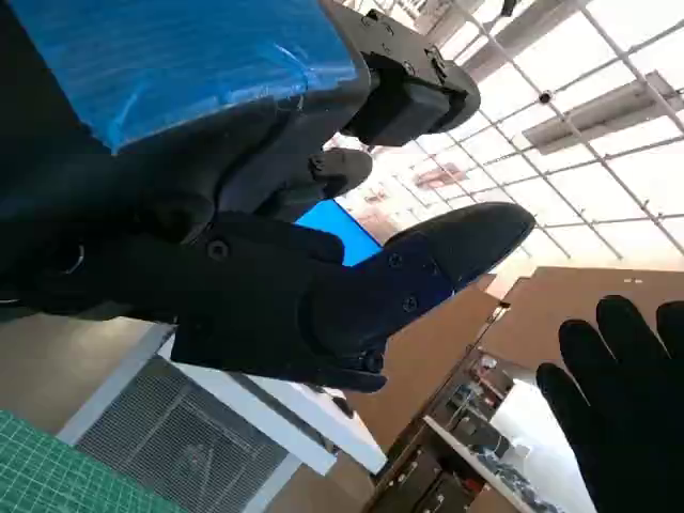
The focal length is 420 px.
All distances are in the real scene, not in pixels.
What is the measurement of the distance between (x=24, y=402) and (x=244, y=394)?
82.8cm

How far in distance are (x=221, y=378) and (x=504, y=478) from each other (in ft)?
5.900

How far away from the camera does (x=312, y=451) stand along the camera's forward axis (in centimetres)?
95.1

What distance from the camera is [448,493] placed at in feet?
7.180

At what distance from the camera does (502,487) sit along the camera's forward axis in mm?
1996

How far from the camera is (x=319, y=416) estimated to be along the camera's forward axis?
0.967 meters

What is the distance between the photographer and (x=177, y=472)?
1021 mm

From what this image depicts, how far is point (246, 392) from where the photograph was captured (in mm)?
931

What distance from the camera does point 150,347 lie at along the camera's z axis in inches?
41.38

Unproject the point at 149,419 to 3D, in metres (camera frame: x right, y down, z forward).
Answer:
(-0.476, 0.399, 1.036)

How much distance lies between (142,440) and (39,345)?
2.774 ft

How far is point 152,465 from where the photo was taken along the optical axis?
3.342 feet

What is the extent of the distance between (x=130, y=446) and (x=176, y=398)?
153mm

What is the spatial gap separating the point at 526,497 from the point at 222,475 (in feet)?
5.148

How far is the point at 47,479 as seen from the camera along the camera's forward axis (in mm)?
306

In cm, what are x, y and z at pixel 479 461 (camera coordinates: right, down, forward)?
(74.7, 108.7, 224.0)

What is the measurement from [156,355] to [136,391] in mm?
101

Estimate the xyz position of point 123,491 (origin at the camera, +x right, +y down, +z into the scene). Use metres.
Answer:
(-0.185, 0.198, 0.354)
